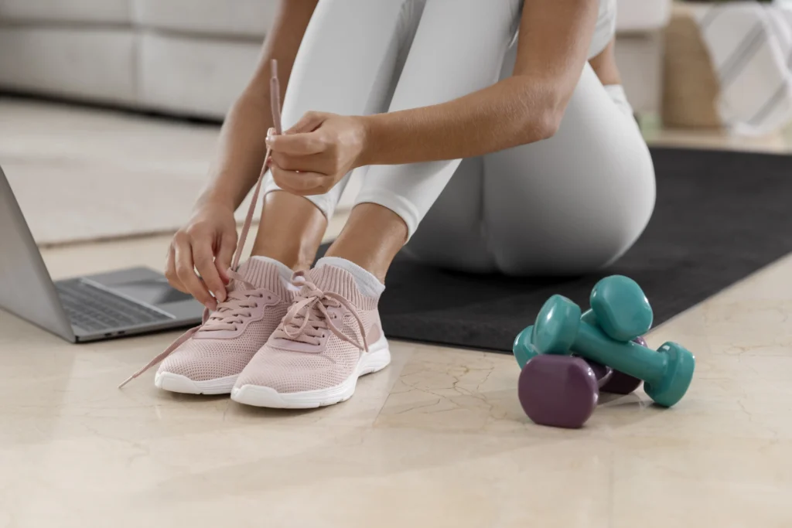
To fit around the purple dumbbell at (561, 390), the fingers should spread 0.07 m.
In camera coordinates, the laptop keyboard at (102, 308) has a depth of 1.80 m.
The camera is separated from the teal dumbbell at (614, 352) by 1.45 m.
